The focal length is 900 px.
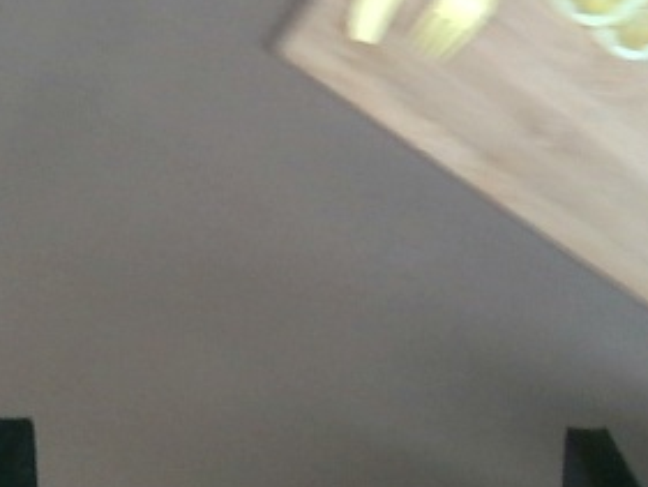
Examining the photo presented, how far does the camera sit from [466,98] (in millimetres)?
512

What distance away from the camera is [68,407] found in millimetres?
554

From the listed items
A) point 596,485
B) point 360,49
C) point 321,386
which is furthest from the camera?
point 321,386

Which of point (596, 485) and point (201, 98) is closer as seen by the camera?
point (596, 485)

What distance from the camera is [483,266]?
56.3cm

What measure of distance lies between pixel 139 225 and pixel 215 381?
109 millimetres

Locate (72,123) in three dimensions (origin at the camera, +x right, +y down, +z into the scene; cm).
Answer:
(-14.1, -6.8, 50.3)

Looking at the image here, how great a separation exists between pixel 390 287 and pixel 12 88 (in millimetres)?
250

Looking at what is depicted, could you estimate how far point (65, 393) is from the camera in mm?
552

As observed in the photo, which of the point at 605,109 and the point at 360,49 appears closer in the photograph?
the point at 360,49

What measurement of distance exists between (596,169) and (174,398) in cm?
29.3

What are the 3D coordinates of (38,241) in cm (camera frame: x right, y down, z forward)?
(-16.4, -0.2, 52.1)

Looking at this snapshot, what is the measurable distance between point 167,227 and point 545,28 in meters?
0.249

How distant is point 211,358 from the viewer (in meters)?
0.557

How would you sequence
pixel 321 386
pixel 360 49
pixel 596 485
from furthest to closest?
pixel 321 386
pixel 360 49
pixel 596 485

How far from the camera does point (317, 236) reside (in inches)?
21.35

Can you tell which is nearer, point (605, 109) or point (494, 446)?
point (605, 109)

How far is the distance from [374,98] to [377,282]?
118 mm

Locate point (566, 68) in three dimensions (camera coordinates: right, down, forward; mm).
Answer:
(143, -104, 515)

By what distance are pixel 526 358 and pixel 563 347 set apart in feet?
0.084

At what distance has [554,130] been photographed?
0.528 meters

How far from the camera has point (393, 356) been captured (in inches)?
22.56

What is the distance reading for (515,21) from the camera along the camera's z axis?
501mm
